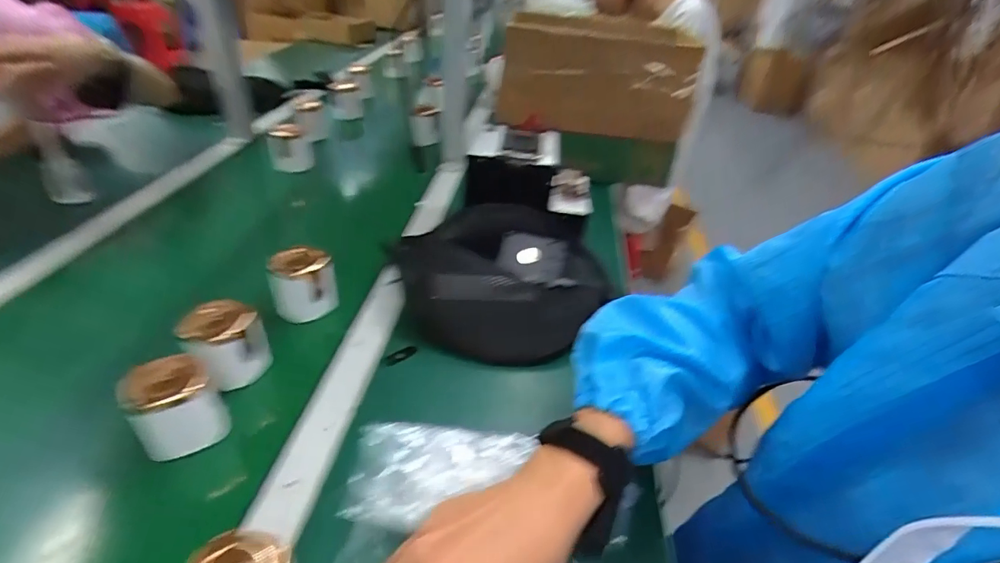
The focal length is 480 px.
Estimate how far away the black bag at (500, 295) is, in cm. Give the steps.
Endpoints: (404, 287), (615, 287)
Real size ≈ 26.6 cm
Size in pixels = 615 - 404 = 211 px
Distance from the camera = focal length · real size / size in pixels = 480 · 26.6 / 211 = 60.5 cm
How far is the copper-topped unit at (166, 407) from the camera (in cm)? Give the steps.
Endpoints: (147, 361), (199, 451)
Real size ≈ 9.1 cm
Size in pixels = √((199 - 147)² + (451 - 361)²) = 104 px
Distance from the camera = focal length · real size / size in pixels = 480 · 9.1 / 104 = 42.0 cm
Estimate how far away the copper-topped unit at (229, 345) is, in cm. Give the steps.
Endpoints: (196, 306), (260, 377)
Real size ≈ 9.8 cm
Size in pixels = √((260 - 196)² + (377 - 306)²) = 96 px
Distance from the camera = focal length · real size / size in pixels = 480 · 9.8 / 96 = 49.0 cm
